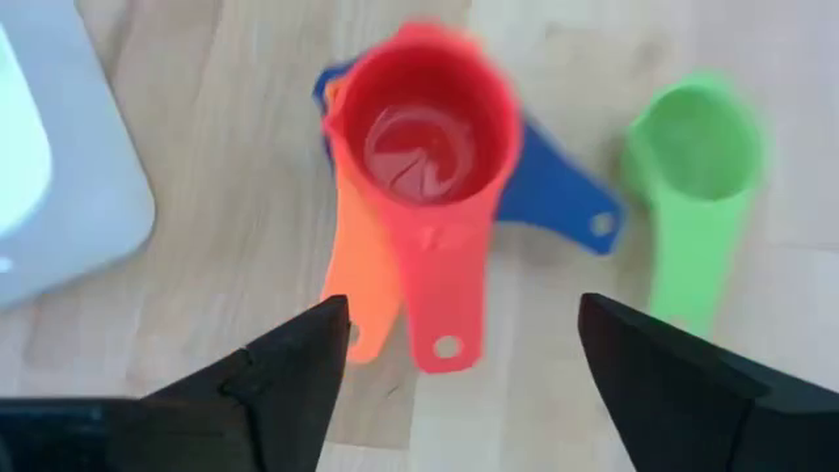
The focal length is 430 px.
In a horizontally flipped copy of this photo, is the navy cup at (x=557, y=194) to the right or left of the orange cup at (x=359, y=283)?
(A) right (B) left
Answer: (B) left
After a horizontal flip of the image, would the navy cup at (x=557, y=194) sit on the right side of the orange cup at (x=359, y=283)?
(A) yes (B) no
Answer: (B) no
